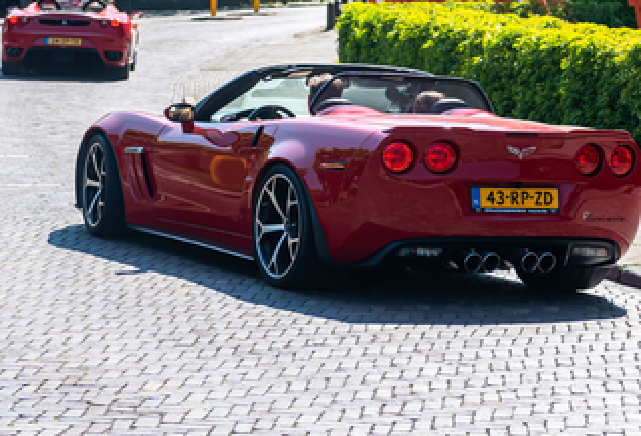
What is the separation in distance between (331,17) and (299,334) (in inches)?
1219

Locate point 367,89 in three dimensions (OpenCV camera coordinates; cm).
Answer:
(27, -73, 889)

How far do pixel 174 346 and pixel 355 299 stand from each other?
153 cm

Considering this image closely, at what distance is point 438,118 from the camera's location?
26.9 ft

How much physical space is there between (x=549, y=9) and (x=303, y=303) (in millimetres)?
14104

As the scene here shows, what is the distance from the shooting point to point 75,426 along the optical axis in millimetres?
5461

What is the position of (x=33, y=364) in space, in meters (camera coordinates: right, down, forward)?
(-1.17, 0.60, 6.47)

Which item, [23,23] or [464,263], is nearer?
[464,263]

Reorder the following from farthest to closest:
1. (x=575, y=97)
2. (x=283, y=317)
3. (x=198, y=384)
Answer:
(x=575, y=97) > (x=283, y=317) > (x=198, y=384)

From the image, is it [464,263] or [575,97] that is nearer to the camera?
[464,263]

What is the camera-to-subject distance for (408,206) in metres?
7.65

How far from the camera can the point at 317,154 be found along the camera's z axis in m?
7.88

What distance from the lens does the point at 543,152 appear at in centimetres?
782

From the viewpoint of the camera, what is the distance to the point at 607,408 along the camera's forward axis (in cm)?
585

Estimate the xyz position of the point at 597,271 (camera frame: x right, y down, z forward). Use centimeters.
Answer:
(149, 29, 843)

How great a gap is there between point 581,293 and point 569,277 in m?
0.15

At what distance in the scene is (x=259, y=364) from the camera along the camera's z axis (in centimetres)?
652

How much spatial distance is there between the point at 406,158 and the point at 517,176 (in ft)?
1.87

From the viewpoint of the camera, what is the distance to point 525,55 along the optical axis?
555 inches

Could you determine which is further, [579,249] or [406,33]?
[406,33]

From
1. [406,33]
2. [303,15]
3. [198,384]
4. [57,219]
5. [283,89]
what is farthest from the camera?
[303,15]

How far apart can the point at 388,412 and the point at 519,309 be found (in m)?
2.39

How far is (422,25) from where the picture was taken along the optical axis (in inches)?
672
